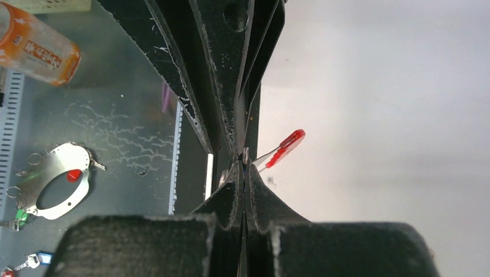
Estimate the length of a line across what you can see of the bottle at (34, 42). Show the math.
Physical span ~ 9.1 cm
Opposite edges: (22, 72), (43, 23)
Apparent span = sqrt((43 - 22)**2 + (72 - 23)**2) = 53 px
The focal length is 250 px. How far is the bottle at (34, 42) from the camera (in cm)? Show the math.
Depth = focal length * physical span / apparent span = 250 * 9.1 / 53 = 42.9 cm
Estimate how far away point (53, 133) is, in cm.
50.3
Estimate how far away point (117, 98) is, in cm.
50.5
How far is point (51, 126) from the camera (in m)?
0.505
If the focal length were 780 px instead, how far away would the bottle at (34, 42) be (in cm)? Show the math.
Depth = focal length * physical span / apparent span = 780 * 9.1 / 53 = 133.9 cm
